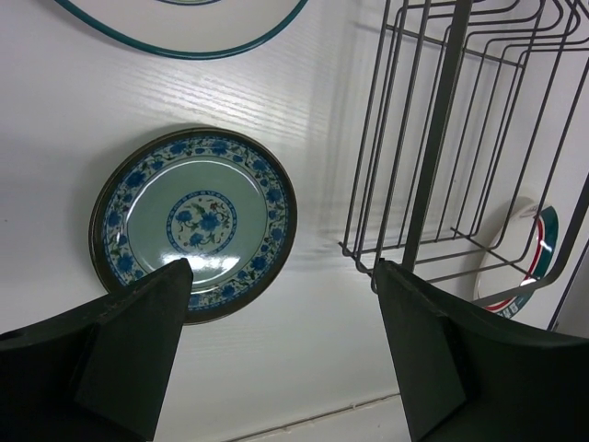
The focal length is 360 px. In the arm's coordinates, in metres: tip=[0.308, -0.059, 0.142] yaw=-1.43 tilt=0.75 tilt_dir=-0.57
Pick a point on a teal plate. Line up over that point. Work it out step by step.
Teal plate: pixel (201, 195)
Where the gripper would land: (190, 196)
Offset right in the picture ≈ 0.008 m
Offset up in the picture ≈ -0.001 m
Picture right, in the arm's axes = (cos(yaw), sin(yaw)) = (cos(-1.43), sin(-1.43)) = (0.140, -0.990)
Picture up, in the arm's axes = (-sin(yaw), cos(yaw)) = (0.990, 0.140)
Move = offset right × picture right + offset up × picture up = 0.008 × (0.140, -0.990) + (-0.001) × (0.990, 0.140) = (0.000, -0.008) m
New position = tip + move = (0.308, -0.059) + (0.000, -0.008) = (0.308, -0.067) m
Length of the move = √(0.000² + (-0.008)²) = 0.008 m
Lined up before moving (within 0.02 m)? 0.008 < 0.02, so yes
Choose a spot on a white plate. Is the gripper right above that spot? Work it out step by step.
White plate: pixel (197, 29)
Where the gripper would land: (190, 196)
Offset right in the picture ≈ 0.014 m
Offset up in the picture ≈ 0.108 m
Picture right, in the arm's axes = (cos(yaw), sin(yaw)) = (cos(-1.43), sin(-1.43)) = (0.140, -0.990)
Picture up, in the arm's axes = (-sin(yaw), cos(yaw)) = (0.990, 0.140)
Move = offset right × picture right + offset up × picture up = 0.014 × (0.140, -0.990) + 0.108 × (0.990, 0.140) = (0.109, 0.001) m
New position = tip + move = (0.308, -0.059) + (0.109, 0.001) = (0.417, -0.058) m
Length of the move = √(0.109² + 0.001²) = 0.109 m
Lined up (within 0.02 m)? 0.109 ≥ 0.02, so no
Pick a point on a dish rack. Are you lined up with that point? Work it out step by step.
Dish rack: pixel (453, 147)
Where the gripper would land: (190, 196)
Offset right in the picture ≈ 0.288 m
Offset up in the picture ≈ 0.014 m
Picture right, in the arm's axes = (cos(yaw), sin(yaw)) = (cos(-1.43), sin(-1.43)) = (0.140, -0.990)
Picture up, in the arm's axes = (-sin(yaw), cos(yaw)) = (0.990, 0.140)
Move = offset right × picture right + offset up × picture up = 0.288 × (0.140, -0.990) + 0.014 × (0.990, 0.140) = (0.054, -0.283) m
New position = tip + move = (0.308, -0.059) + (0.054, -0.283) = (0.362, -0.342) m
Length of the move = √(0.054² + (-0.283)²) = 0.288 m
Lined up (within 0.02 m)? 0.288 ≥ 0.02, so no
